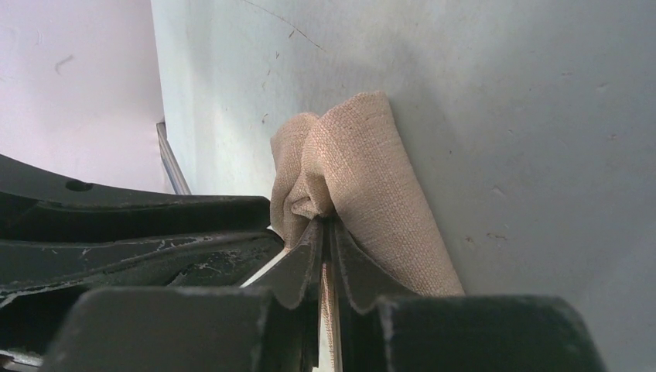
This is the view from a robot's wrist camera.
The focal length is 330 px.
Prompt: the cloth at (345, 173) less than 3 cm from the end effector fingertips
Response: no

